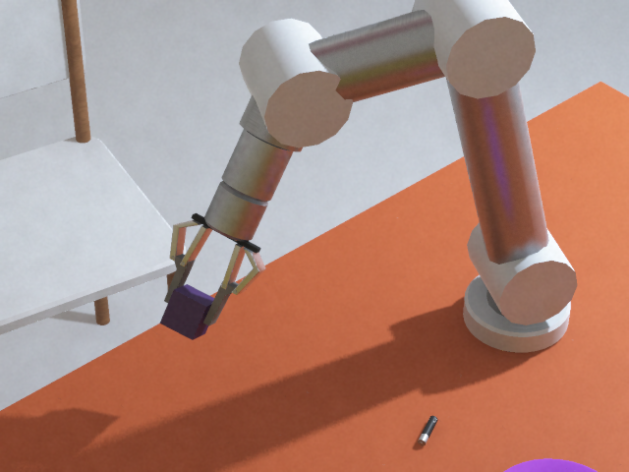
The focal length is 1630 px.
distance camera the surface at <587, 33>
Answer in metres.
4.17 meters
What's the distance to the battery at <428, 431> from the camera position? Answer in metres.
1.97 meters
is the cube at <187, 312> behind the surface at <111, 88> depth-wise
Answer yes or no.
no
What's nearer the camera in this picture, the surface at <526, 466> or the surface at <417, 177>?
the surface at <526, 466>
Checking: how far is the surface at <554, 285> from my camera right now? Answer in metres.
2.04 meters
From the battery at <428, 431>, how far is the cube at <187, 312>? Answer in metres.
0.33 meters
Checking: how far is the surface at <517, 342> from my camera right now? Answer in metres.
2.08 meters
